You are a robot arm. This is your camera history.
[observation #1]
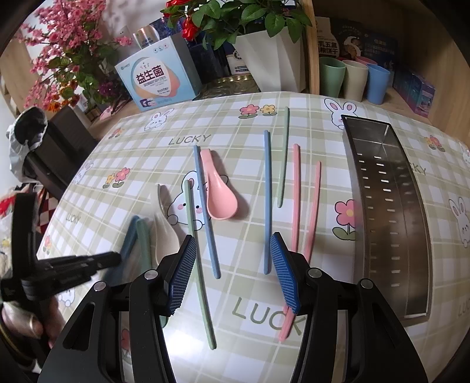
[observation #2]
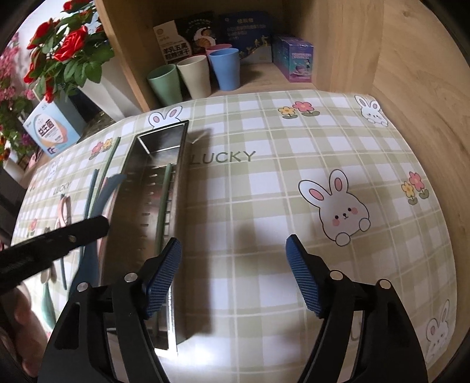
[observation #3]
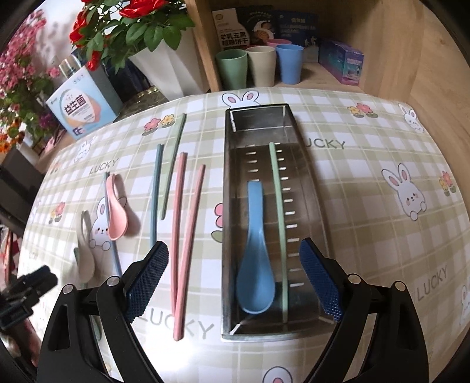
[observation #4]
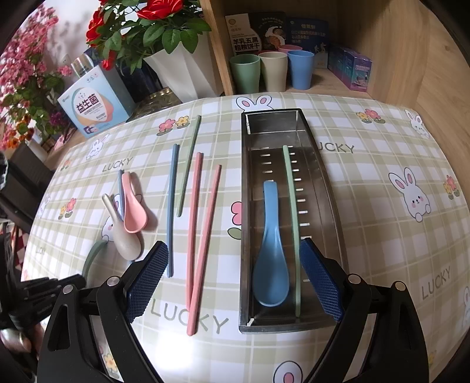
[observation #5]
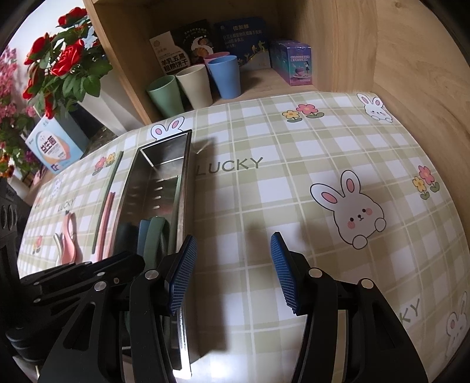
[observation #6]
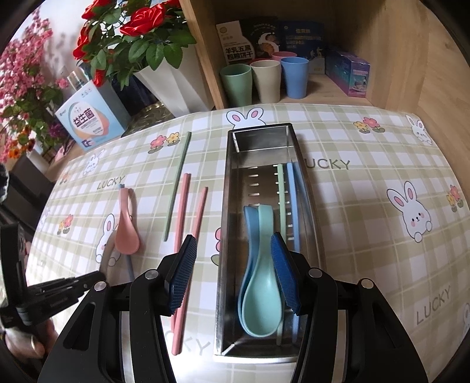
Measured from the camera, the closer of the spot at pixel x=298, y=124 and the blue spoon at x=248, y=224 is the blue spoon at x=248, y=224.
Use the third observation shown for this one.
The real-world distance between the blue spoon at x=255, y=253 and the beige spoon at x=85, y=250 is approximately 25.5 cm.
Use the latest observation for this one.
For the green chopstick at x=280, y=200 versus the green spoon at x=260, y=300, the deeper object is the green chopstick.
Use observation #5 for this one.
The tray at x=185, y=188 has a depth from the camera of 18.3 cm.
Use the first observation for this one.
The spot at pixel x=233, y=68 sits 56.3 cm from the camera.
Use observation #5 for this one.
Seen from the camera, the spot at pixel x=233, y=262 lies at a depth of 16.9 cm.
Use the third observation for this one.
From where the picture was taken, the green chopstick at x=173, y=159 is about 27.4 cm away.
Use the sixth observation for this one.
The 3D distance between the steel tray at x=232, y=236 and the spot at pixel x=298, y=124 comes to 24.3 cm.
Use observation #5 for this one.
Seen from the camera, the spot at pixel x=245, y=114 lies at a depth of 31.2 cm.
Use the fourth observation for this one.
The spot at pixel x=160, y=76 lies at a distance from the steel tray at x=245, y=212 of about 40.2 cm.
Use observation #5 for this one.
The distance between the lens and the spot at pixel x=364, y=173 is 19.1 cm.
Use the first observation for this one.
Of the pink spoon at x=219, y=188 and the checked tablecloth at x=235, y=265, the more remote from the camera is the pink spoon.
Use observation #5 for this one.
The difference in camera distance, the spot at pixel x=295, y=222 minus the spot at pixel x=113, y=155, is -16.7 cm.
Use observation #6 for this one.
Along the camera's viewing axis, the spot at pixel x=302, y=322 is 13.8 cm out.
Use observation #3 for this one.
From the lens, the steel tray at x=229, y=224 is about 16.1 cm away.
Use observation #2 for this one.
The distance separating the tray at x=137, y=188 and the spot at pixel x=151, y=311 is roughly 21.5 cm.
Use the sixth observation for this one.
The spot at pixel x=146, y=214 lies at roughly 25.9 cm from the camera.
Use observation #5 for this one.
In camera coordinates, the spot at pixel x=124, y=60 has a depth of 23.6 cm.
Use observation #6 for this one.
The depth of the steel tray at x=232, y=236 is 18.5 cm.
